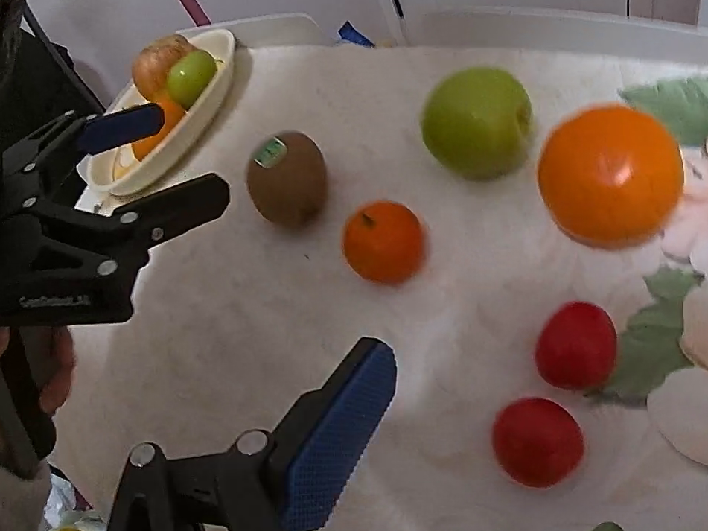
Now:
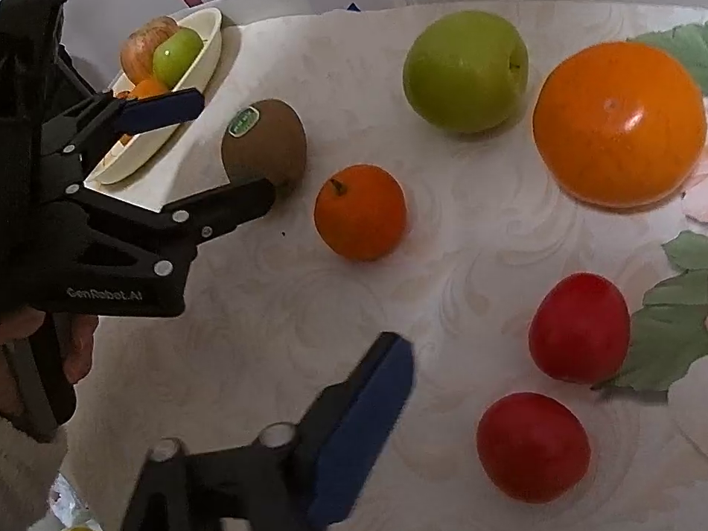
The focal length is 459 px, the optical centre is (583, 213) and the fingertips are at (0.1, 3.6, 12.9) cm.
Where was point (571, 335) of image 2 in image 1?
[569, 351]
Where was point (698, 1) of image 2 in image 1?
[682, 58]
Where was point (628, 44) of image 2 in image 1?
[620, 108]
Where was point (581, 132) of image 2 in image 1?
[579, 181]
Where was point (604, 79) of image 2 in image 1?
[599, 138]
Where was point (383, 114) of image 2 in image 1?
[397, 151]
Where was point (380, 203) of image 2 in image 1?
[403, 235]
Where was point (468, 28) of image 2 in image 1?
[481, 85]
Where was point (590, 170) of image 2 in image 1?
[584, 213]
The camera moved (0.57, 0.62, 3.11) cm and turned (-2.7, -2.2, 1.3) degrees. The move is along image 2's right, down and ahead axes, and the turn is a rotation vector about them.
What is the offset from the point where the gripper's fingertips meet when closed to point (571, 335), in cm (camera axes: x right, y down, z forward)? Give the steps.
In image 1: (569, 351)
Lens distortion: small
With the camera's turn undone = (569, 351) rotated by (2.7, 2.2, -1.3) degrees = (590, 328)
Parallax in x = 590 - 571 = 19 px
Pixels from centre = 590 - 583 = 7 px
Depth = (focal length * move right - pixels from centre * move ahead) / parallax = (459 * 0.57 - 7 * 3.11) / 19 = (261.63 - 21.77) / 19 = 239.86 / 19 = 12.6 cm
Right of the camera = (x - centre x) * depth / focal length = (571 - 583) * 12.6 / 459 = -0.3 cm
Down from the camera = (y - centre y) * depth / focal length = (335 - 213) * 12.6 / 459 = 3.3 cm
Offset = (right, down, depth) - fingertips = (-0.3, 3.3, 12.6) - (0.1, 3.6, 12.9) = (-0.4, -0.3, -0.3) cm
If I closed now, would that point be between the fingertips? yes
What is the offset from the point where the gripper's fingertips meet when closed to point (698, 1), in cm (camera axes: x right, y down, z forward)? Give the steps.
In image 1: (682, 58)
Lens distortion: too large to triangulate
Depth by eye: about 21.1 cm
Right of the camera: about 5.9 cm
Down from the camera: about -10.9 cm
Offset = (right, down, depth) - fingertips = (5.9, -10.9, 21.1) - (0.1, 3.6, 12.9) = (5.8, -14.5, 8.2) cm
If I closed now, would that point be between the fingertips? no
